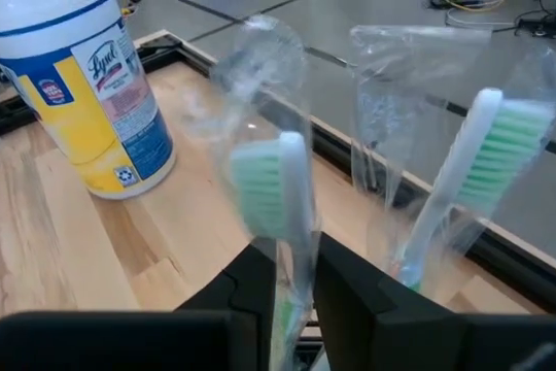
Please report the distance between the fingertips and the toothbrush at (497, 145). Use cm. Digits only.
6

